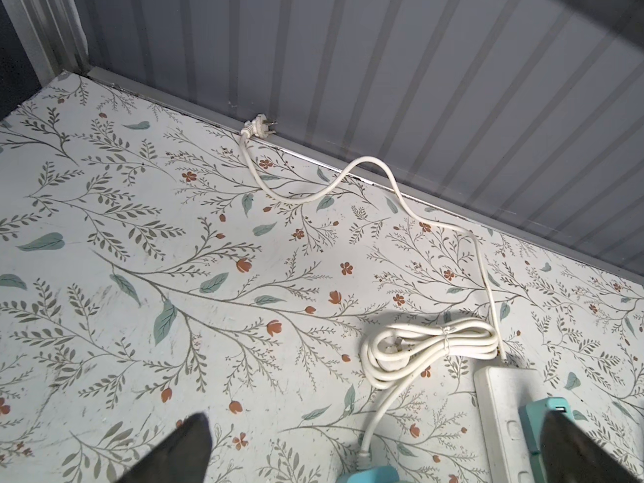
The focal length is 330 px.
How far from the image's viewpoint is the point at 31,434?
11.11 inches

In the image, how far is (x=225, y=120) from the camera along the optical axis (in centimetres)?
50.5

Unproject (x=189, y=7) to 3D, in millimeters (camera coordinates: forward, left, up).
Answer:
(422, 151, 258)

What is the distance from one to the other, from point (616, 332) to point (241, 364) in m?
0.544

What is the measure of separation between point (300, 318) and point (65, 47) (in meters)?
0.441

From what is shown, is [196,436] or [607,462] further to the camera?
[196,436]

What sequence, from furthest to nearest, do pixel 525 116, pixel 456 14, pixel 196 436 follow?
pixel 525 116, pixel 456 14, pixel 196 436

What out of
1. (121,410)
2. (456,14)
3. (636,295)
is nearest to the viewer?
(121,410)

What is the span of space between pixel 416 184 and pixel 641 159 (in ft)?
1.042

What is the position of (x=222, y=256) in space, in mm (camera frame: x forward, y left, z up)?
(385, 104, -15)

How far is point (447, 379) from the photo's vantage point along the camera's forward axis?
1.191 feet

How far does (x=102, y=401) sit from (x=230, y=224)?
0.189m

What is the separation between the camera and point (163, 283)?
1.172 ft

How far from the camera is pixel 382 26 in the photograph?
1.226 feet

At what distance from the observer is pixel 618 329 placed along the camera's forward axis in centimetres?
45.3

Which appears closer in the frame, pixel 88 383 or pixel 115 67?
pixel 88 383

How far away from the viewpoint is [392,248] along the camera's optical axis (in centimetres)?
43.9

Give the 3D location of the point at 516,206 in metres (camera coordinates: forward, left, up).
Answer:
(0.519, -0.331, 0.055)

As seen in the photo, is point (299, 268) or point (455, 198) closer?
point (299, 268)

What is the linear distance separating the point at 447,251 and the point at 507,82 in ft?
0.716

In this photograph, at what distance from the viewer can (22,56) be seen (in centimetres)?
46.7

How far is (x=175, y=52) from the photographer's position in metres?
0.473

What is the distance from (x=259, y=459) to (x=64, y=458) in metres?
0.137
